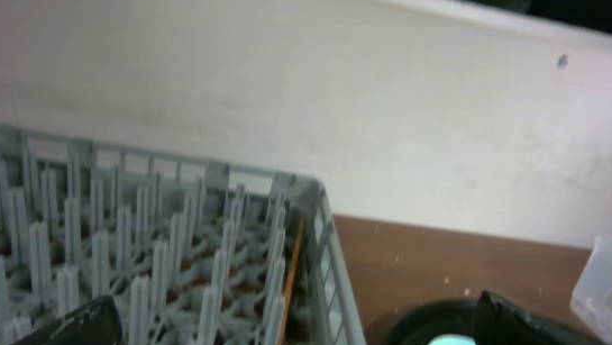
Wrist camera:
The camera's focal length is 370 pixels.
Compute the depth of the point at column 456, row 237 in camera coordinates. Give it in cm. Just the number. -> 68.1
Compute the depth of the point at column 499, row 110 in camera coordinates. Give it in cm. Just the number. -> 63.6
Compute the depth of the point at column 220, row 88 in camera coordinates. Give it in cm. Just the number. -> 57.9
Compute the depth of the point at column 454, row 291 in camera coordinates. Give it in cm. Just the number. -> 50.7
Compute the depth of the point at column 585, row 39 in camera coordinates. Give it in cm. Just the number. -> 60.9
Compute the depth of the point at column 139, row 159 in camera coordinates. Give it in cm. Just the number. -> 50.7
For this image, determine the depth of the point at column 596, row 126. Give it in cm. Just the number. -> 66.4
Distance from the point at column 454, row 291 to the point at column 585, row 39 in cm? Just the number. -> 47.1
